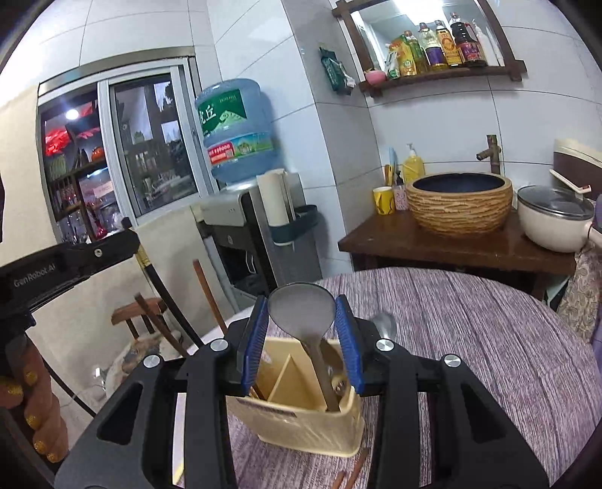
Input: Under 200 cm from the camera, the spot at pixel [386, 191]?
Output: Yes
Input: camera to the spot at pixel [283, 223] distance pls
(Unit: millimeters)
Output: About 713 mm
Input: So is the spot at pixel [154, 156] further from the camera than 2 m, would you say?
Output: No
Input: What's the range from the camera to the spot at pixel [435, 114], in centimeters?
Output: About 72.4 cm
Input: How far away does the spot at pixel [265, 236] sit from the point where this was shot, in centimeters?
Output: About 76.0 cm
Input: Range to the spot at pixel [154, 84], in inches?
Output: About 28.4 in
